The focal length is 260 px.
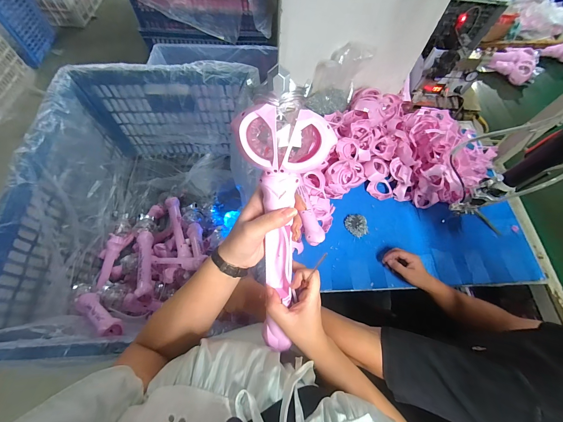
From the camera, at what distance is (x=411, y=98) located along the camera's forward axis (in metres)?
0.903

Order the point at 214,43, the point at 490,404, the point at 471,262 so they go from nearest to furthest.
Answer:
the point at 490,404 → the point at 471,262 → the point at 214,43

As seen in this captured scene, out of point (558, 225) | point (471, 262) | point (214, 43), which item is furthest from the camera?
point (214, 43)

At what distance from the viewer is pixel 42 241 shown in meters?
0.693

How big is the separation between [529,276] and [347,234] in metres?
0.523

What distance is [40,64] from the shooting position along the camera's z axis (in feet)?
6.491

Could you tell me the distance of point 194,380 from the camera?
0.809 ft

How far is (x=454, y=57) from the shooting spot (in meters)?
0.792

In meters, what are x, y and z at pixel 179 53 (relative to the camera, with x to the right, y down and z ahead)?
(-0.629, -0.973, 1.576)

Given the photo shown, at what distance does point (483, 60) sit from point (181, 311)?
108.3cm

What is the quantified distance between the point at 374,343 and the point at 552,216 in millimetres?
1066

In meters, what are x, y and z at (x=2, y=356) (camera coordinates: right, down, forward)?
(-0.517, 0.270, 0.473)

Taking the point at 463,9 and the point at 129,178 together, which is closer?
the point at 463,9

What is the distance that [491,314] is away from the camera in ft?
2.055

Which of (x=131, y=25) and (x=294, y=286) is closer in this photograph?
(x=294, y=286)

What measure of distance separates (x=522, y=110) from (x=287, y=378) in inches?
56.59

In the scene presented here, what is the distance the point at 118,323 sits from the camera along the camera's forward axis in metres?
0.574

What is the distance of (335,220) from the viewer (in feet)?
2.506

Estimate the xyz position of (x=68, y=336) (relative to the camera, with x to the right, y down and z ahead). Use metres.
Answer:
(-0.471, 0.279, 0.566)

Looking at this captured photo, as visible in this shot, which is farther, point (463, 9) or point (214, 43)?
point (214, 43)

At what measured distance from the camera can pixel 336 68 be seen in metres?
0.752

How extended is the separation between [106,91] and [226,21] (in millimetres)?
996

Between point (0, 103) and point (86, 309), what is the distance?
79.05 inches
